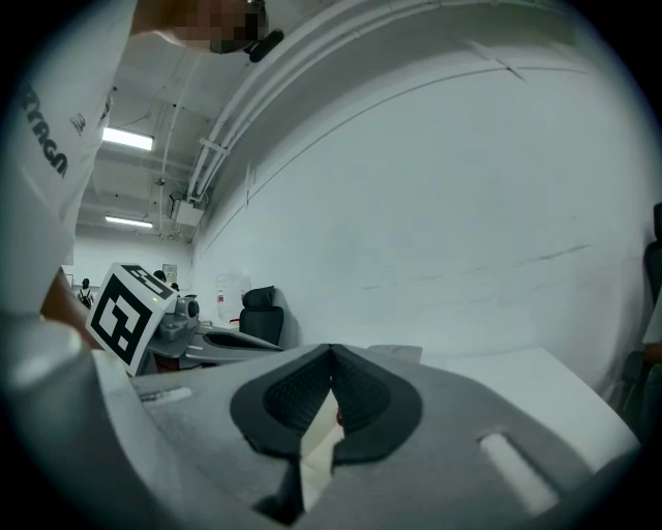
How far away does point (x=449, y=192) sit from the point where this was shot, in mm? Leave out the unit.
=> 508
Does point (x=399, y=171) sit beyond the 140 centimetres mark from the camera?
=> No.
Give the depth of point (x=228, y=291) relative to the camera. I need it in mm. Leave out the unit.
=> 1172
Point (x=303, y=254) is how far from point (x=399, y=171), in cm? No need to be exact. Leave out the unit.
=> 68
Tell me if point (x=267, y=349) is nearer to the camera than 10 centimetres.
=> No.
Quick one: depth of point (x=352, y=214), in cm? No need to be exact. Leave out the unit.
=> 76
